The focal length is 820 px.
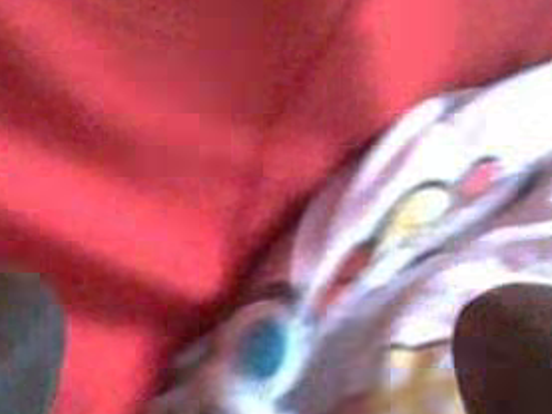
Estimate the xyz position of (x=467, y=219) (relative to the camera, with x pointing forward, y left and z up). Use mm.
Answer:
(393, -90, -7)

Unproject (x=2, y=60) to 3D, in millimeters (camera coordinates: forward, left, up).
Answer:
(184, 64, 34)

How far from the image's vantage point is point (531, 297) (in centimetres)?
9.2

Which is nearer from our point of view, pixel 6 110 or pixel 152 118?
pixel 6 110

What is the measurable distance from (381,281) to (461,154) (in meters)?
0.083

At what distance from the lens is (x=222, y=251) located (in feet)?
1.105

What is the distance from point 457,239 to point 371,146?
2.39 inches

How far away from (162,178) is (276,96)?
1.87 inches

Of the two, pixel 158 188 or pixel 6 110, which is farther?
pixel 158 188

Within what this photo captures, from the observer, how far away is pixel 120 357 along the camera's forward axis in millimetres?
314

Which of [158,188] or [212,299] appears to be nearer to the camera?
[158,188]

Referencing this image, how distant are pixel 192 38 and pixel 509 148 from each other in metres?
0.246

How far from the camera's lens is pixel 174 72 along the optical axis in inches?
8.93

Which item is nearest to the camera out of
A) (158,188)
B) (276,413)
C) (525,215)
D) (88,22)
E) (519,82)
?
(88,22)

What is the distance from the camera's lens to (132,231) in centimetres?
27.5

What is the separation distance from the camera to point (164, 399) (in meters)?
0.339

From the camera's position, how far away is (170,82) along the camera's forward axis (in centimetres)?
22.9

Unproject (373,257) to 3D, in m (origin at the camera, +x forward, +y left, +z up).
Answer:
(0.369, -0.043, -0.024)

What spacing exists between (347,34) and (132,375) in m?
0.160

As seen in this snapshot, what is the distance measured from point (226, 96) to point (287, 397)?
147 mm

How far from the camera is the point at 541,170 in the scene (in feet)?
1.368

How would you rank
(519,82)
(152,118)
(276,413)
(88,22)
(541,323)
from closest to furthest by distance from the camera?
(541,323)
(88,22)
(152,118)
(276,413)
(519,82)

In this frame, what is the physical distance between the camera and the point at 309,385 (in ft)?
1.138
